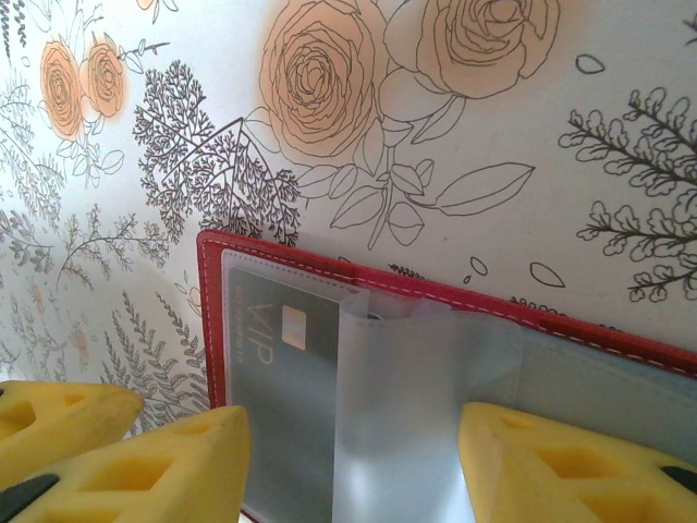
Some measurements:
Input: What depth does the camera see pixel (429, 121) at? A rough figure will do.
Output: 9cm
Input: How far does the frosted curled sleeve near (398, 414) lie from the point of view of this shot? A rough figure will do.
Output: 10cm
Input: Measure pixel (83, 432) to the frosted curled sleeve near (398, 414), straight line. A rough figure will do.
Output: 10cm
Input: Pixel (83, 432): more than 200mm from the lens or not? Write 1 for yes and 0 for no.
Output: 0
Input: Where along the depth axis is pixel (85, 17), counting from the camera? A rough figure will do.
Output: 16cm
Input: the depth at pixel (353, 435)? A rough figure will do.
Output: 10cm
